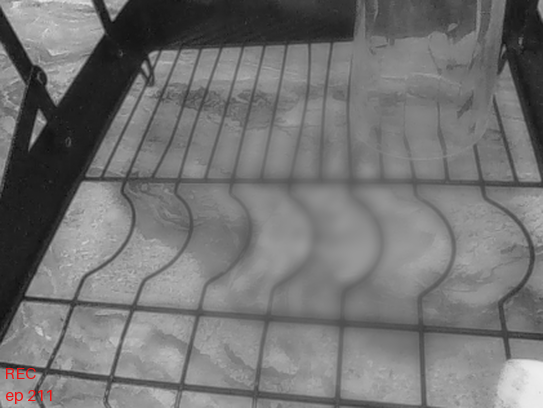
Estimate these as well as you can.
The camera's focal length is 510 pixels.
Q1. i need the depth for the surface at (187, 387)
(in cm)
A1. 25.1 centimetres or so.

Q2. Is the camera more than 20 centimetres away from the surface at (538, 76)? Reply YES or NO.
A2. YES

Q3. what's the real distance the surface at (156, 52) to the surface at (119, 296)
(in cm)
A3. It's about 25.6 centimetres.

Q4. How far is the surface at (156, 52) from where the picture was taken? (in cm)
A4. Somewhere near 45.8 centimetres.

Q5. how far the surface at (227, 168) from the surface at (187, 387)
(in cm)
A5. They're about 15.3 centimetres apart.

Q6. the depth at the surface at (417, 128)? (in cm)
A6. Estimated at 30.1 centimetres.

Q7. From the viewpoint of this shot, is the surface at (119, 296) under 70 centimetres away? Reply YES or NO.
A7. YES

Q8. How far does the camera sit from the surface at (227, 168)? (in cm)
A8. Approximately 34.9 centimetres.

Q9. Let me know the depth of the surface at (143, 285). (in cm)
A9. It's 29.5 centimetres away.

